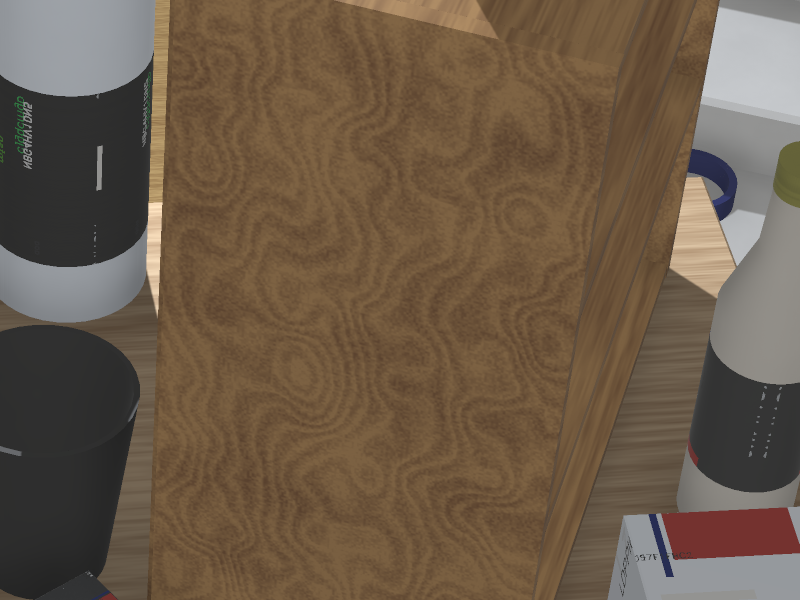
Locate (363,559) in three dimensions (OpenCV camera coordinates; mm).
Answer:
(-17, 119, 1369)

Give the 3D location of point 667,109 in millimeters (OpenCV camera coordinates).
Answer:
(141, -100, 1570)

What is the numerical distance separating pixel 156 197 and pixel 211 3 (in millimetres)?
1704

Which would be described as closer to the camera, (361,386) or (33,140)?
(361,386)

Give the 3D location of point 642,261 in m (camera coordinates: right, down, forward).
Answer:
(0.136, -0.022, 1.679)

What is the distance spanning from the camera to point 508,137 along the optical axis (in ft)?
3.906

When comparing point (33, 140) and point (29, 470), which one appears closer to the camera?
point (29, 470)

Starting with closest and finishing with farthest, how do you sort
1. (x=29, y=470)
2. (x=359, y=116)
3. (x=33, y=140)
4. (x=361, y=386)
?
(x=359, y=116) < (x=361, y=386) < (x=29, y=470) < (x=33, y=140)

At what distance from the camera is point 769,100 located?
8.906 feet

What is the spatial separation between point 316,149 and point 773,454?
0.372m

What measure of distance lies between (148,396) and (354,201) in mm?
374

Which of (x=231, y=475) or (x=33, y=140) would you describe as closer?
(x=231, y=475)

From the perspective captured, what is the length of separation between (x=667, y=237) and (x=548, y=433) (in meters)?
0.400

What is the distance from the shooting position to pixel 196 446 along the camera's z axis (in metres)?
1.352

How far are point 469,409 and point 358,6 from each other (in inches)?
8.16

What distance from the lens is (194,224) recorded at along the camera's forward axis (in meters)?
1.267

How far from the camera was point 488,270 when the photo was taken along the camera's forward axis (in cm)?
123.8

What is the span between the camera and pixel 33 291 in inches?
63.17

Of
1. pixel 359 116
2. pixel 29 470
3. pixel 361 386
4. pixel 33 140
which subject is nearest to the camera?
pixel 359 116

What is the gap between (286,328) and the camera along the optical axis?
1290 millimetres

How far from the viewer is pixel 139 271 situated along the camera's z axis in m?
1.629

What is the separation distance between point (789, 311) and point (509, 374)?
8.49 inches

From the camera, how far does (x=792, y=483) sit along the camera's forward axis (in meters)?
1.516
